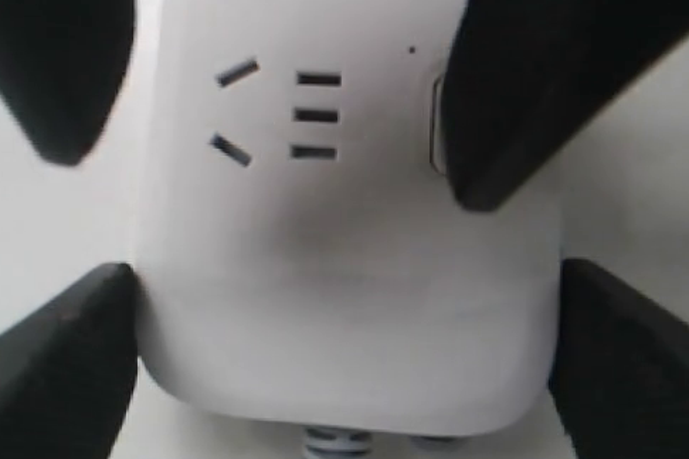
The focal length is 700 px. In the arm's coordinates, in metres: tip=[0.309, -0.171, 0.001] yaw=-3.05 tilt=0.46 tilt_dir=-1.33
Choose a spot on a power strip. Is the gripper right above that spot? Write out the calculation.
Power strip: at (323, 288)
Spot straight below the gripper: (348, 340)
Error right in the image ~ -0.004 m
Error up in the image ~ 0.009 m
Image right, in the arm's axes = (cos(yaw), sin(yaw)) = (cos(-3.05), sin(-3.05)) = (-0.996, -0.091)
Image up, in the arm's axes = (-sin(yaw), cos(yaw)) = (0.091, -0.996)
Move = error right * image right + error up * image up = -0.004 * (-0.996, -0.091) + 0.009 * (0.091, -0.996) = (0.005, -0.009) m
New position = tip + move = (0.309, -0.171) + (0.005, -0.009) = (0.314, -0.180) m
Distance to move = sqrt(0.005**2 + (-0.009)**2) = 0.010 m
Lined up (within 0.02 m)? 0.010 < 0.02, so yes
